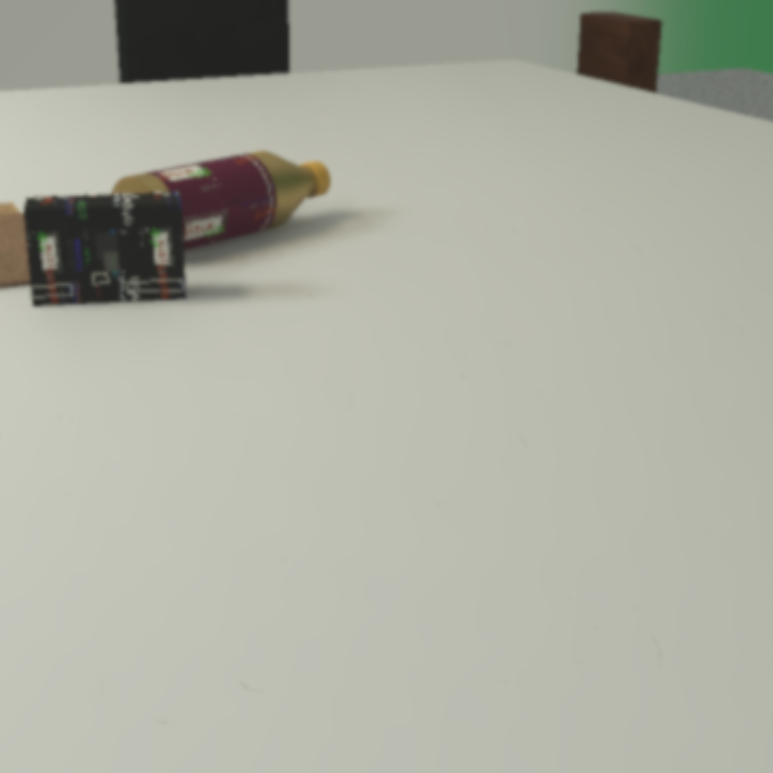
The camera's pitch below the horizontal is 22 degrees.
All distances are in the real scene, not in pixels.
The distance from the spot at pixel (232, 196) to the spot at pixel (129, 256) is 5.8in.
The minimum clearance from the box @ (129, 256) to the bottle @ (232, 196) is 1.9in.
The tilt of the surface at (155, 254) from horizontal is 90 degrees.
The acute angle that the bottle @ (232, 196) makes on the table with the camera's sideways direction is 47 degrees.
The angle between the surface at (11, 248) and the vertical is 72 degrees.
